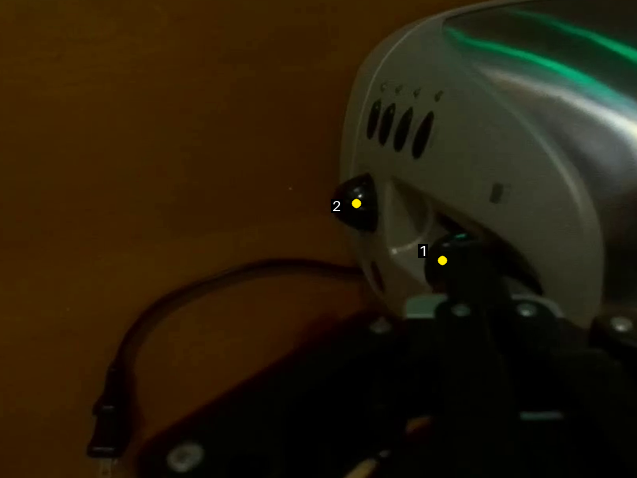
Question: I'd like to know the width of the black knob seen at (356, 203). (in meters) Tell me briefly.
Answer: My estimate is 0.020 meters.

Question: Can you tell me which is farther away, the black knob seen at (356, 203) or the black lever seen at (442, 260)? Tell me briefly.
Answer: The black knob is further away.

